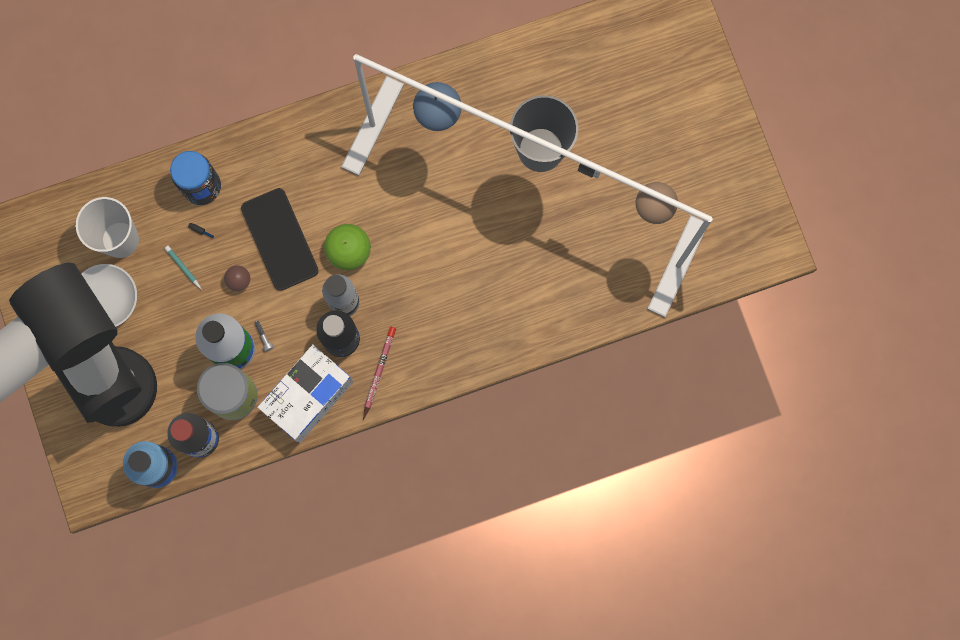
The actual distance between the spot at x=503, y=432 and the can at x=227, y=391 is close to 4 feet.
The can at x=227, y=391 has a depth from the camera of 8 feet.
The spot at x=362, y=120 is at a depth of 8 feet.
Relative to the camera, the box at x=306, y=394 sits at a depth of 8 feet.
